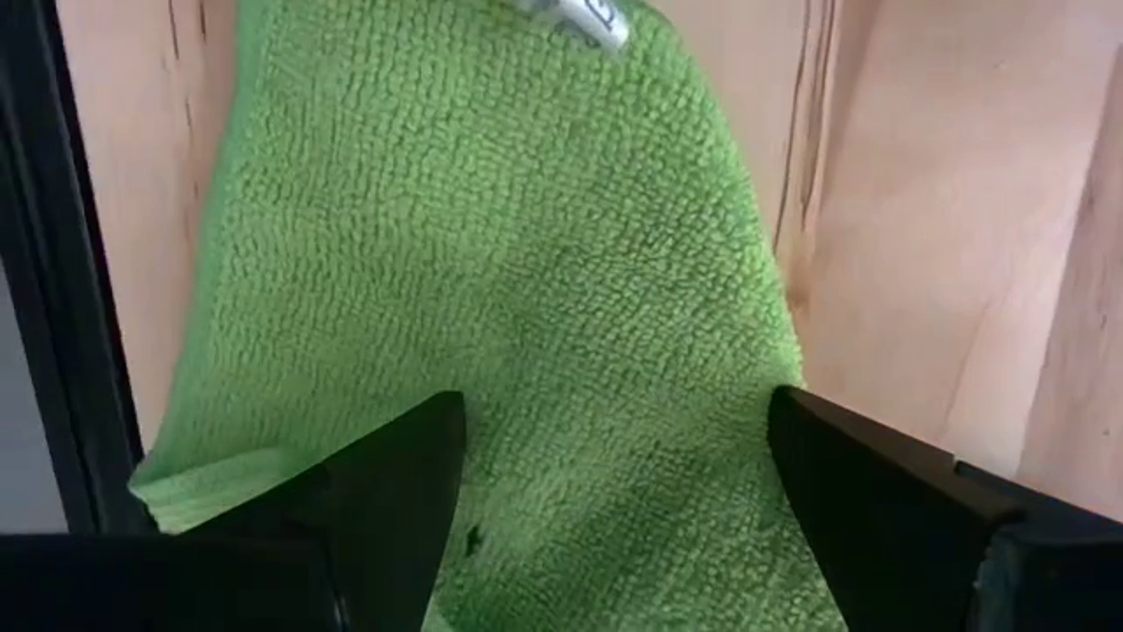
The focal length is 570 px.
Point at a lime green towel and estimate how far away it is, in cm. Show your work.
Pixel: (511, 264)
Edge pixels: (188, 316), (790, 316)
Apparent span = 790 − 188 = 602 px
Actual span ≈ 11.2 cm
Depth = focal length × actual span / apparent span = 570 × 11.2 / 602 = 10.6 cm
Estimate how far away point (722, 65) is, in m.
0.094
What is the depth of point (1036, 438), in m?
0.105
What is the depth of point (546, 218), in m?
0.099
